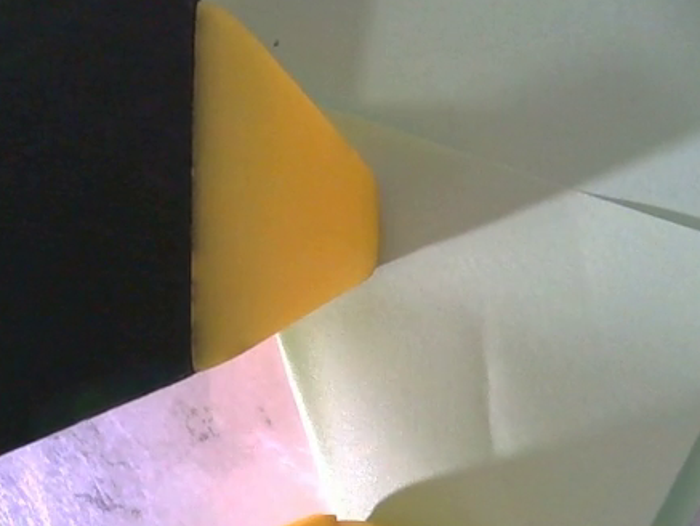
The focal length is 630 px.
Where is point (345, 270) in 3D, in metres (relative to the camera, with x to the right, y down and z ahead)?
(-0.001, 0.001, 0.083)

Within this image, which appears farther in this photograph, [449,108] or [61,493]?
[61,493]

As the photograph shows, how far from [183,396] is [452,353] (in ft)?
0.165

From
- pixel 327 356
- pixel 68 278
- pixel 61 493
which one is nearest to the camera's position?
pixel 68 278

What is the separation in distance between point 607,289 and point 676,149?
0.060ft

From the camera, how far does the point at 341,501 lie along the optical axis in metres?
0.095

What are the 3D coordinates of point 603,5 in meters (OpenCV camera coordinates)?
(0.032, -0.032, 0.082)

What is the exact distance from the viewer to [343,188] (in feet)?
0.260

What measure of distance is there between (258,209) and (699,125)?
5.3cm

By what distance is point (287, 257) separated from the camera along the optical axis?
2.68 inches

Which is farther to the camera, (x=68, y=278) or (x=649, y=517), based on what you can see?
(x=649, y=517)

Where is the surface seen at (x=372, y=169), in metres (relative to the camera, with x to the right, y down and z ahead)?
(0.003, -0.014, 0.095)

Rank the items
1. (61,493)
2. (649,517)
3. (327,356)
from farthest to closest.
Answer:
(61,493) → (327,356) → (649,517)

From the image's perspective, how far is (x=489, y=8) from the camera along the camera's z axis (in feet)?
0.290

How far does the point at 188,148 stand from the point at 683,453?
66mm

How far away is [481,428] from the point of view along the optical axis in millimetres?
86

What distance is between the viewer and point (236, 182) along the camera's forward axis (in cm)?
6.2

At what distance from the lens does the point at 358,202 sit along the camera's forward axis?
0.277ft

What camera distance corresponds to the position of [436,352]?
3.53 inches

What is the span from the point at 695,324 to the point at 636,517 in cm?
2.5

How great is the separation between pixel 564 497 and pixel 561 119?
4.9 cm

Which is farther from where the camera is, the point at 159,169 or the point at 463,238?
the point at 463,238

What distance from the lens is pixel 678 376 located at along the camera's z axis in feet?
0.248
